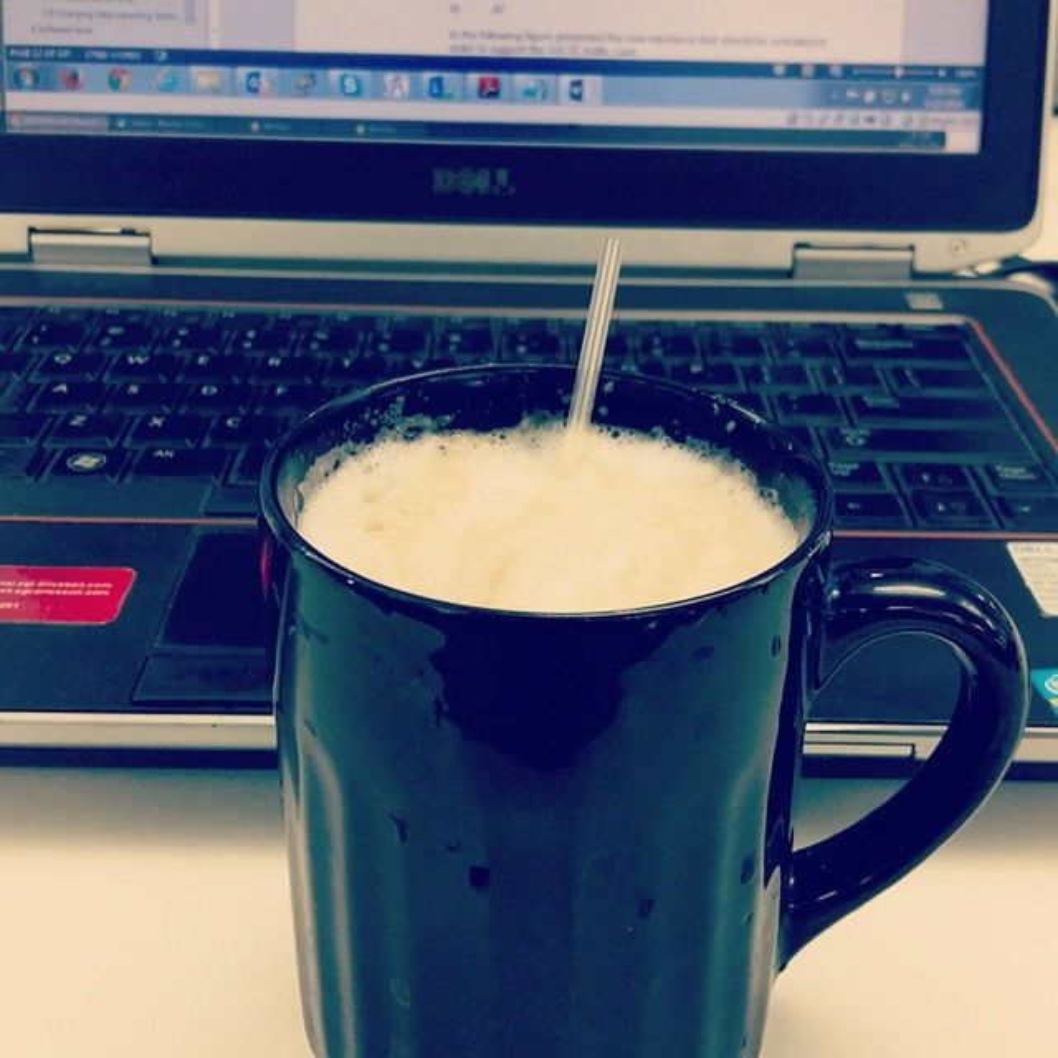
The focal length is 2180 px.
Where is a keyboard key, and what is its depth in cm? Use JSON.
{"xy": [923, 445], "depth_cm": 48.6}
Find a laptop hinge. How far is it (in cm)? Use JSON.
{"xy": [91, 248], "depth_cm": 57.8}
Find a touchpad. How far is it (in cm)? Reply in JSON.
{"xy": [219, 594], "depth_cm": 41.7}
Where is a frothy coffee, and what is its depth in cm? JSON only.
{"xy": [541, 519], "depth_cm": 33.1}
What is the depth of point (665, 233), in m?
0.573
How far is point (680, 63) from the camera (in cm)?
55.4
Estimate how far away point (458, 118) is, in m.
0.563
